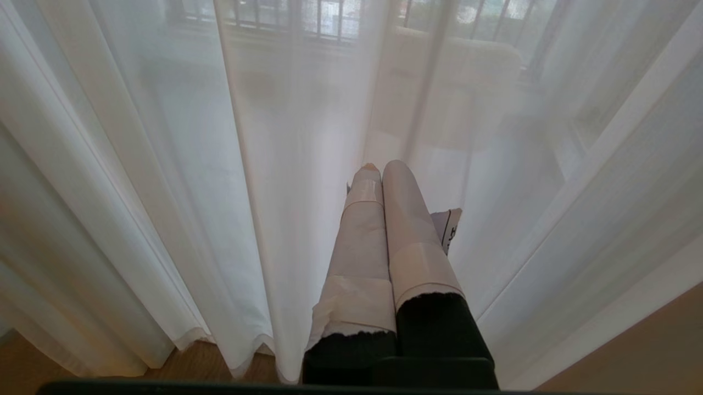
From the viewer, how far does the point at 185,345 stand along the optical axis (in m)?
1.059

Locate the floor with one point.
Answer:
[648, 340]

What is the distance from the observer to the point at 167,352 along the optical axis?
1.046 meters
